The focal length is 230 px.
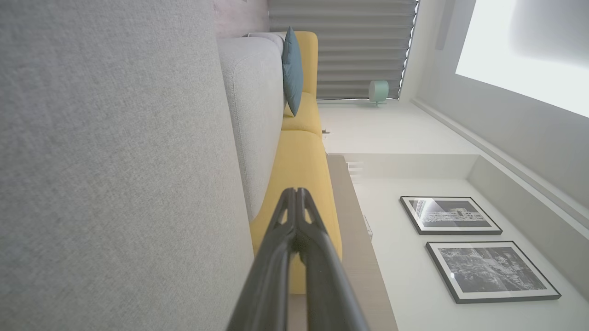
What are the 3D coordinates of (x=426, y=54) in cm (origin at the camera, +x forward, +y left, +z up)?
(335.3, -202.1, 186.5)

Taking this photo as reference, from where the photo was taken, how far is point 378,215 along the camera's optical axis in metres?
1.785

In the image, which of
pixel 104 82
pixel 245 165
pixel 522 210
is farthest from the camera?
pixel 522 210

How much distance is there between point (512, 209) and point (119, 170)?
2.450 m

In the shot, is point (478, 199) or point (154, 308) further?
point (478, 199)

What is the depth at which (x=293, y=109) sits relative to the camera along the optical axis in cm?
185.3

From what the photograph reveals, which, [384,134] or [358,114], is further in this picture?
[358,114]

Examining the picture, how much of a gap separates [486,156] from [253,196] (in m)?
2.336

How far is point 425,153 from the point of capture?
209.8cm

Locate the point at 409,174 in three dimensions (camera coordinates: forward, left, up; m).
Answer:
(2.216, -1.139, 0.013)

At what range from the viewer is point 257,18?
2.426 m

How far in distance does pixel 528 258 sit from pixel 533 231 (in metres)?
0.289

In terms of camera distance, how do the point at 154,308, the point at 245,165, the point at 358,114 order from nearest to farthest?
1. the point at 154,308
2. the point at 245,165
3. the point at 358,114

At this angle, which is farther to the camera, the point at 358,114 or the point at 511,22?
the point at 358,114

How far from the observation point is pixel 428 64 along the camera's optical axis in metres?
3.365

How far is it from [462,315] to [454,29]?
3.286 meters

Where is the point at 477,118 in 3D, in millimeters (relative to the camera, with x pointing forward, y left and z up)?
(2405, -2018, 634)

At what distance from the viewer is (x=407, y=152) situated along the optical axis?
211.6 centimetres

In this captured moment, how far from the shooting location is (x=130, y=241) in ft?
0.547

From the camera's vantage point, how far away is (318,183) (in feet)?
3.771

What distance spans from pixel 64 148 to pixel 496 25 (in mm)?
3260

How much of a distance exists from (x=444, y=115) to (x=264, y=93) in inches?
120.81

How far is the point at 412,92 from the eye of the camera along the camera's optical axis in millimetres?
3681
